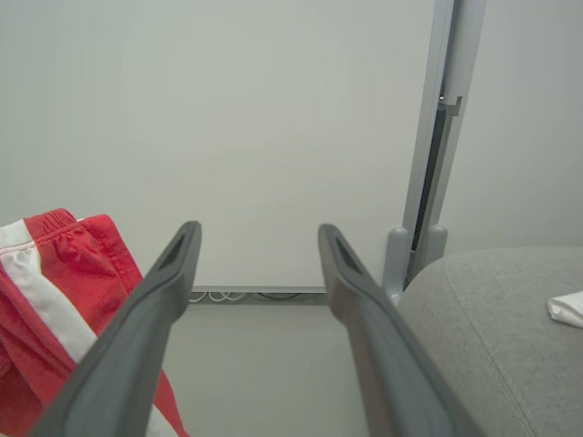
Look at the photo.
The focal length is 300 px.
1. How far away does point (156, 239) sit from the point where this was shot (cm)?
Estimated at 66.7 centimetres.
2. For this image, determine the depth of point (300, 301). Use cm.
Maybe 80.5 centimetres.
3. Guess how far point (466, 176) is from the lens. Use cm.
That's 61.3 centimetres.
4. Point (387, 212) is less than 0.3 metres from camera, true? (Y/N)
N
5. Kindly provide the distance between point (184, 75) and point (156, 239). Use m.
The distance is about 0.365 metres.
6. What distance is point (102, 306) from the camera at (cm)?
Looks like 18.3 centimetres.
